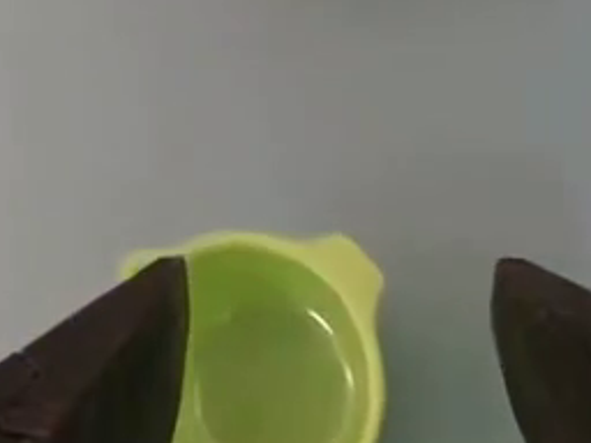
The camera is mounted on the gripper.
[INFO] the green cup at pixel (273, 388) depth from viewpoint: 188 mm
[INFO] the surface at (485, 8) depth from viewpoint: 207 mm
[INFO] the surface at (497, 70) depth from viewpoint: 201 mm
